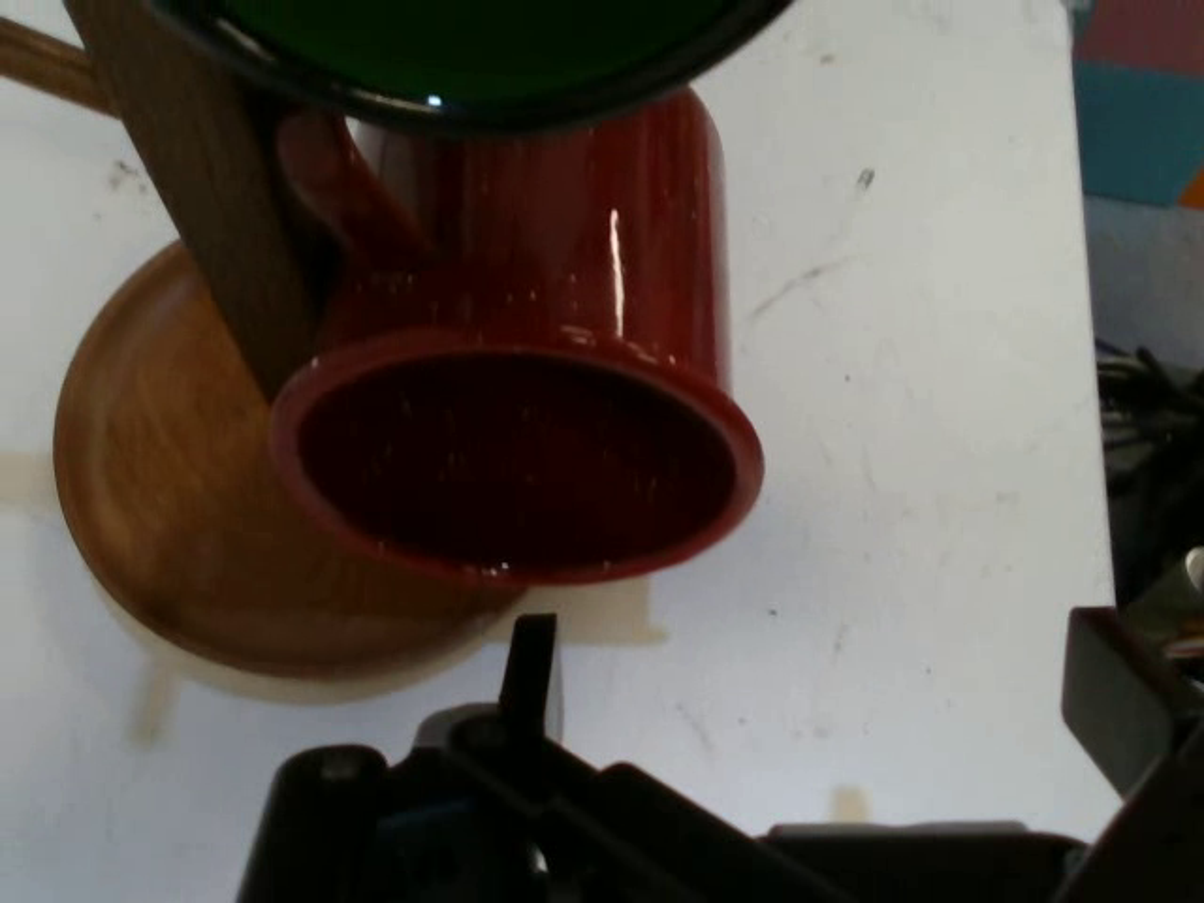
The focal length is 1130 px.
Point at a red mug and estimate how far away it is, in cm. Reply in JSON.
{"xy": [512, 412], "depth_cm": 29.0}
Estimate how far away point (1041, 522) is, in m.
0.323
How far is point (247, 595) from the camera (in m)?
0.303
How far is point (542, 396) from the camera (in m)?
0.293
